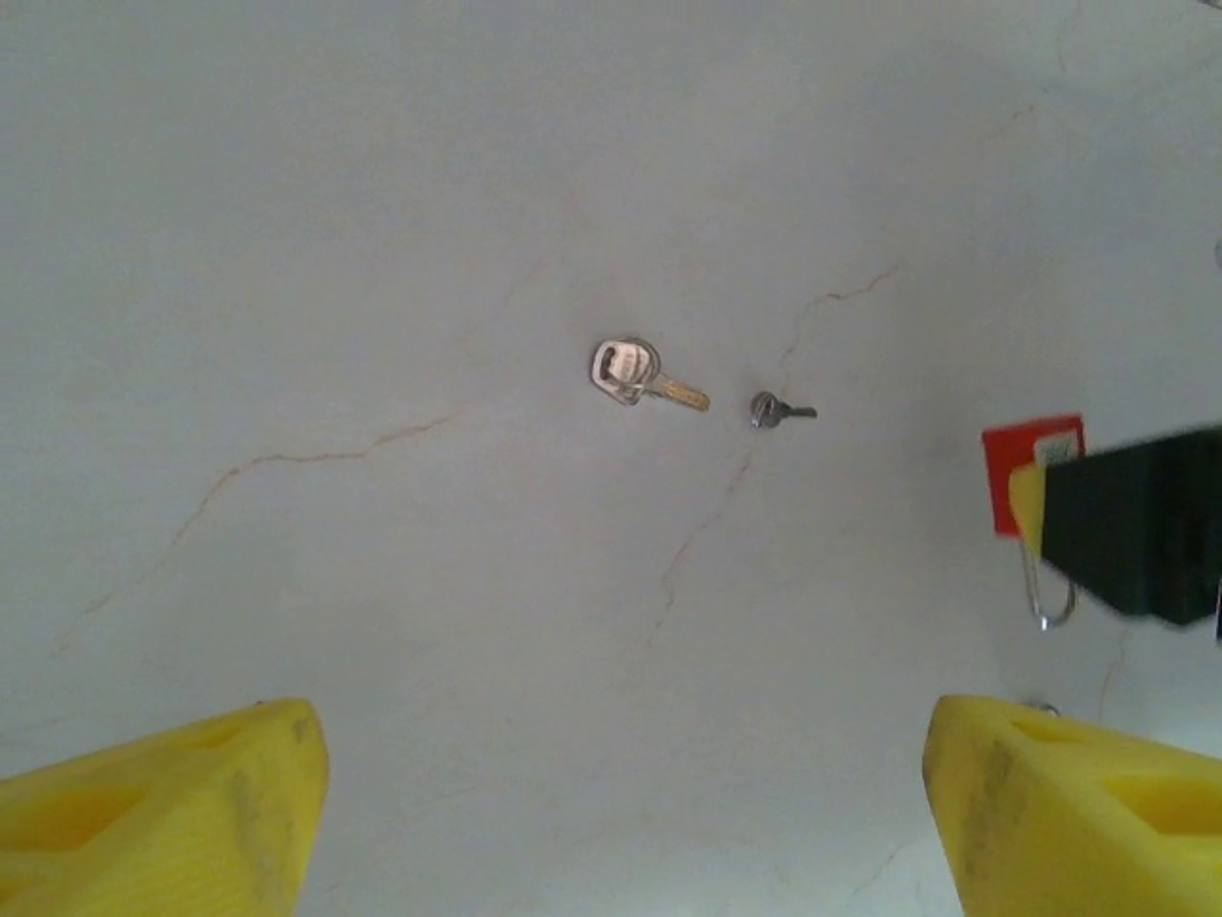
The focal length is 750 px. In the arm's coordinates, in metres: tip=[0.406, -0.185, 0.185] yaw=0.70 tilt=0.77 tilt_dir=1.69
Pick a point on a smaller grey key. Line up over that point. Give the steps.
Smaller grey key: at (779, 407)
Spot straight below the gripper: (384, 648)
Gap right in the image ≈ 0.158 m
Gap up in the image ≈ 0.093 m
Image right, in the arm's axes = (cos(yaw), sin(yaw)) = (cos(0.70), sin(0.70)) = (0.765, 0.644)
Image up, in the arm's axes = (-sin(yaw), cos(yaw)) = (-0.644, 0.765)
Move = gap right * image right + gap up * image up = 0.158 * (0.765, 0.644) + 0.093 * (-0.644, 0.765) = (0.061, 0.173) m
Target = tip + move = (0.406, -0.185) + (0.061, 0.173) = (0.467, -0.012) m
Distance to move = sqrt(0.061^2 + 0.173^2) = 0.183 m
Lined up already (within 0.02 m)? 0.183 >= 0.02, so no
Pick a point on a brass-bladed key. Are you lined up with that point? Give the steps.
Brass-bladed key: at (646, 373)
Spot straight below the gripper: (384, 648)
Gap right in the image ≈ 0.094 m
Gap up in the image ≈ 0.101 m
Image right, in the arm's axes = (cos(yaw), sin(yaw)) = (cos(0.70), sin(0.70)) = (0.765, 0.644)
Image up, in the arm's axes = (-sin(yaw), cos(yaw)) = (-0.644, 0.765)
Move = gap right * image right + gap up * image up = 0.094 * (0.765, 0.644) + 0.101 * (-0.644, 0.765) = (0.007, 0.138) m
Target = tip + move = (0.406, -0.185) + (0.007, 0.138) = (0.413, -0.047) m
Distance to move = sqrt(0.007^2 + 0.138^2) = 0.138 m
Lined up (within 0.02 m)? 0.138 >= 0.02, so no
